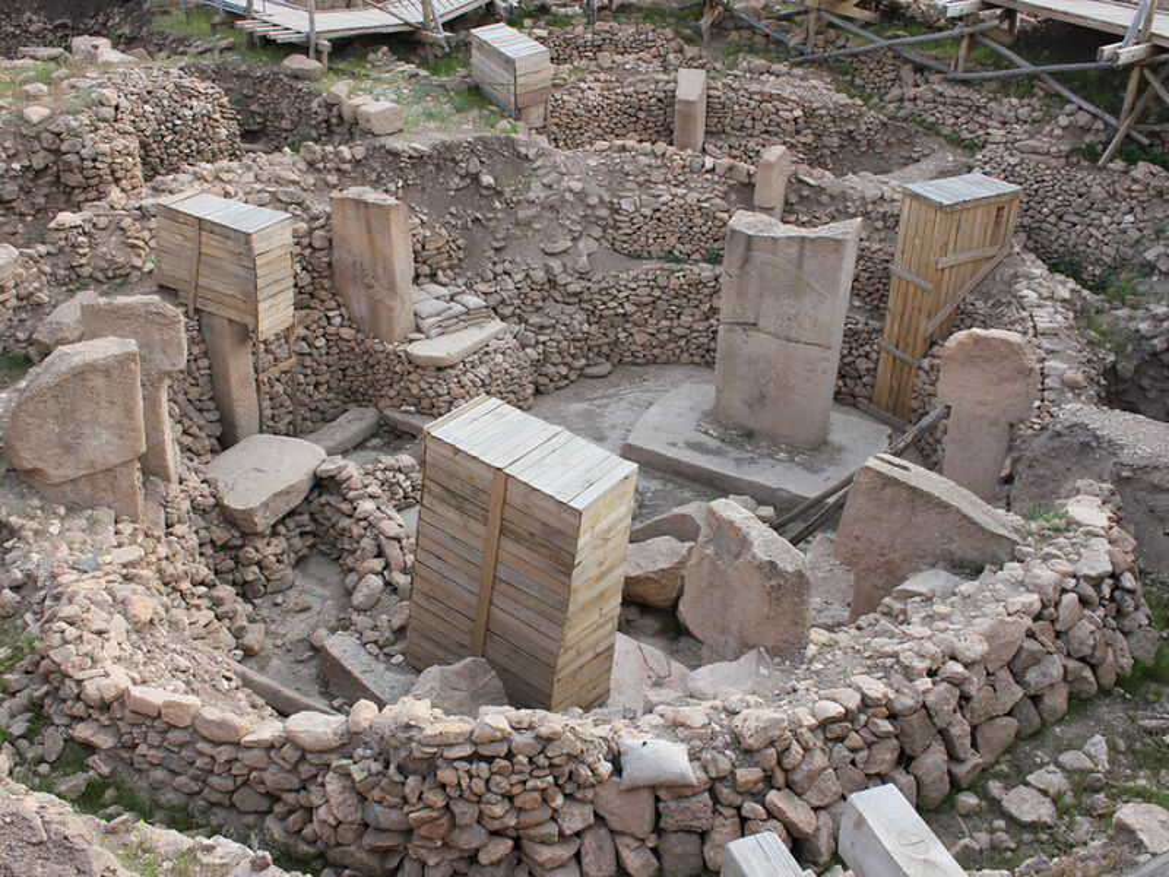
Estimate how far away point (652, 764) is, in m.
5.215
